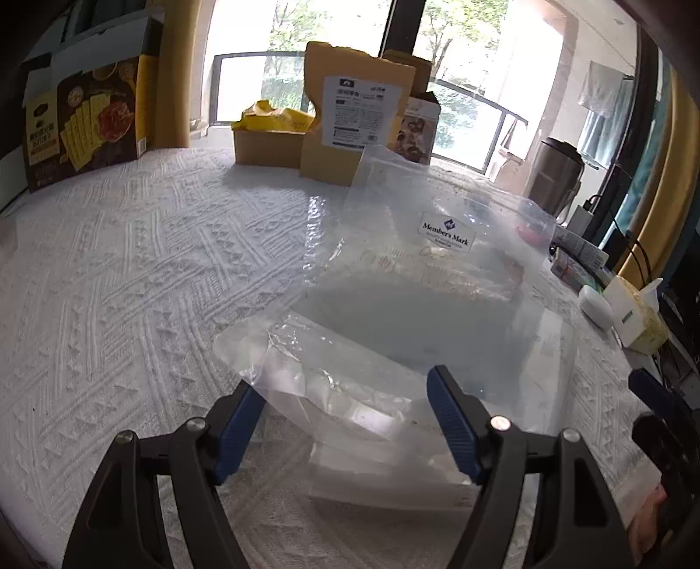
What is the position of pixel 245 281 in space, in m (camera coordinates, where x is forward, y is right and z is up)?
(0.177, -0.069, 0.012)

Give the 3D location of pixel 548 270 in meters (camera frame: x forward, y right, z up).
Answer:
(0.276, 0.262, 0.037)

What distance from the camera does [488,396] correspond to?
0.140 meters

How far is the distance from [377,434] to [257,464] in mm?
56

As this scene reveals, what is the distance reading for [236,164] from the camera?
0.345 metres

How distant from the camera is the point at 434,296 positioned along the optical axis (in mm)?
182

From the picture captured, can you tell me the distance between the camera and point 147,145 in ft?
1.226

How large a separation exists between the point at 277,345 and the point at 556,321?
251 millimetres

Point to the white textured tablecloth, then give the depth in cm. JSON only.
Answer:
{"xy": [131, 285], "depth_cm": 15.2}

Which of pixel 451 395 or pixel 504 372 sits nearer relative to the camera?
pixel 451 395

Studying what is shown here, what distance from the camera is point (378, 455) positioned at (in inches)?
4.28

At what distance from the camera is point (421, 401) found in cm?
12.8

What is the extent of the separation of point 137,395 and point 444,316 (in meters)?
0.195

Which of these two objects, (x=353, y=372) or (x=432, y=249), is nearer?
(x=353, y=372)

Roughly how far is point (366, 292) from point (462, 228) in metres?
0.081

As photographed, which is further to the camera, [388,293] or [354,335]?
[388,293]

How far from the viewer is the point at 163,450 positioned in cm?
6.0

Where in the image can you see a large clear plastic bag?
(416, 285)

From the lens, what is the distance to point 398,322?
0.556 feet
